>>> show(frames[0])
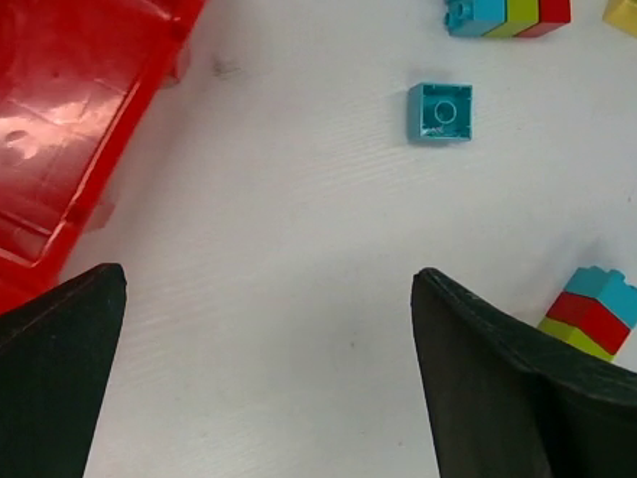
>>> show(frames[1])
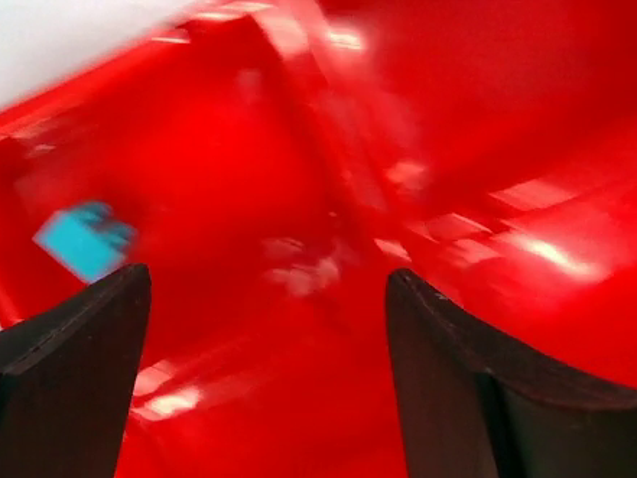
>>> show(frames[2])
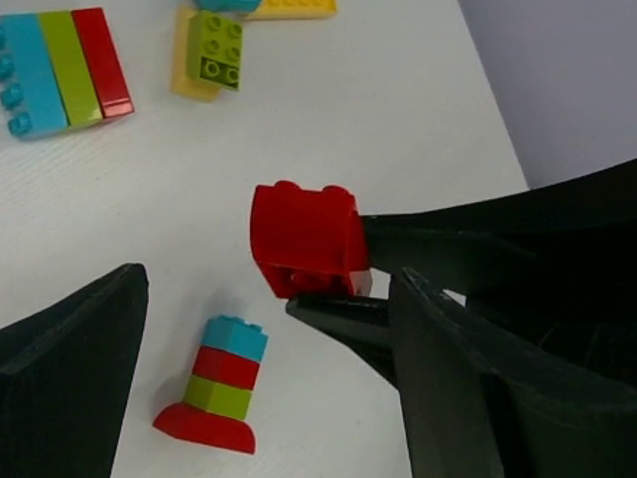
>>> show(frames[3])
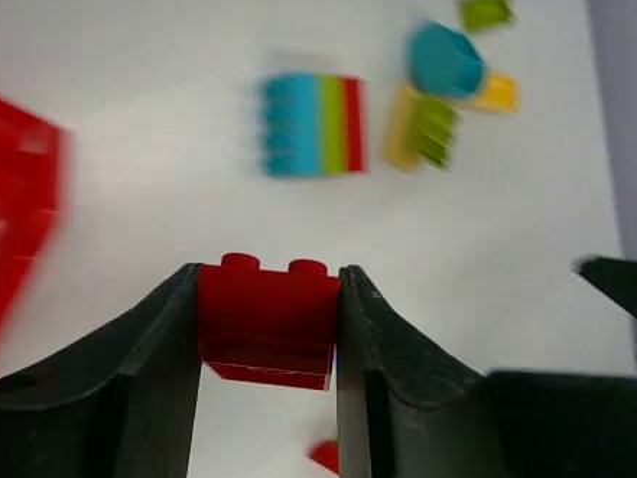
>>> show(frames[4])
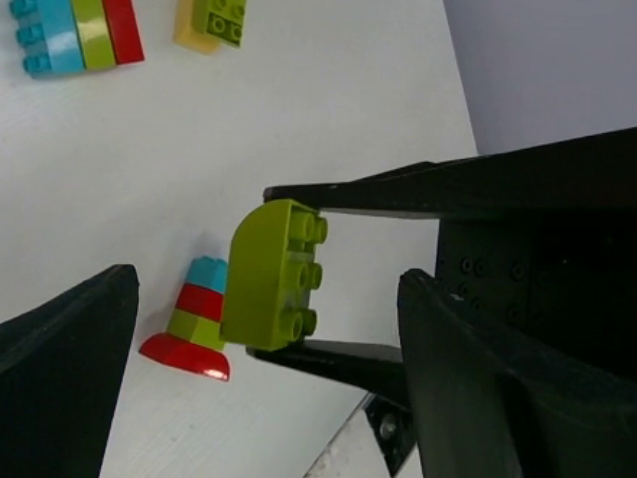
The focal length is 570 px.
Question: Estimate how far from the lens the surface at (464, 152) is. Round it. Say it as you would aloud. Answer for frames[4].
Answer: twenty-eight inches

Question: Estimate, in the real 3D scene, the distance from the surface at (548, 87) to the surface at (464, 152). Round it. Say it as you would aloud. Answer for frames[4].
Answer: five inches

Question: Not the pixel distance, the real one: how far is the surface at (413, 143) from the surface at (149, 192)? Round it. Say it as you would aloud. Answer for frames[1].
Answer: five inches

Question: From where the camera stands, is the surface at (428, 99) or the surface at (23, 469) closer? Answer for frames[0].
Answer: the surface at (23, 469)

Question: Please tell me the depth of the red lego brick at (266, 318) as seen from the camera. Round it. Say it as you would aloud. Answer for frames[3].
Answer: five inches

